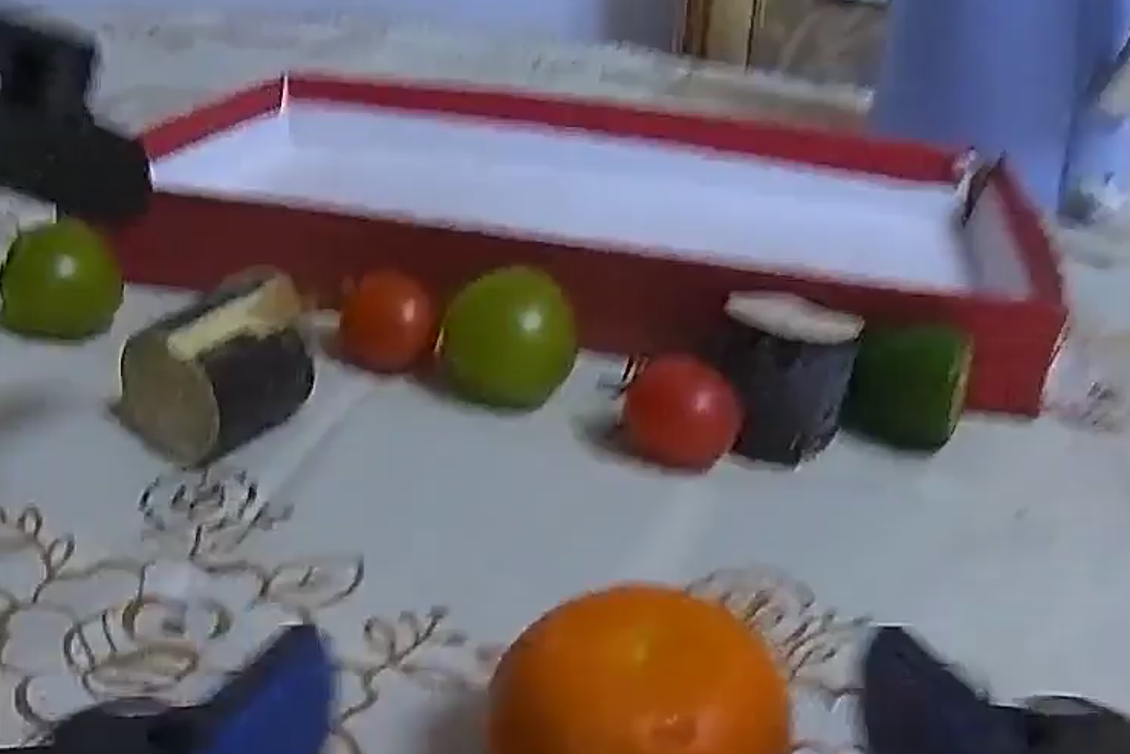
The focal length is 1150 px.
which is smaller irl, the orange fruit seen at column 638, row 710 or the red tomato seen at column 681, row 413 red tomato
The green tomato seen at column 511, row 325 stays where it is. Does the red tomato seen at column 681, row 413 need to be moved left or right to reach it? left
In terms of width, is the green tomato seen at column 511, row 325 smaller than 2 cm? No.
relative to the camera, is the tray seen at column 655, row 213 farther or closer than the orange fruit seen at column 638, row 710? farther
To reach the orange fruit seen at column 638, row 710 in this image, which way should the green tomato seen at column 511, row 325 go vertically? down
Assuming the orange fruit seen at column 638, row 710 stays put, should the tray seen at column 655, row 213 be carried down or up in the picture to reach it? down
On screen, relative to the tray seen at column 655, row 213, is the red tomato seen at column 681, row 413 up or down? down
